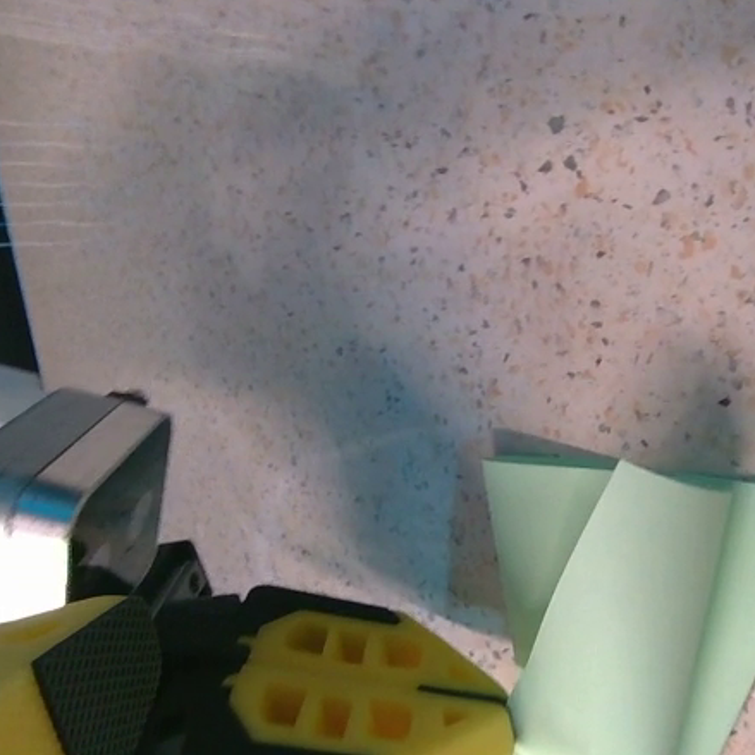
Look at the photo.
Along the direction of approach, how far does the paper located at <650, 580> lie ahead of the tips? Reply in plain English.

Looks like 34 millimeters.

left or right of the gripper, the paper located at <650, 580>? Reply in plain English.

Right, judging by the image.

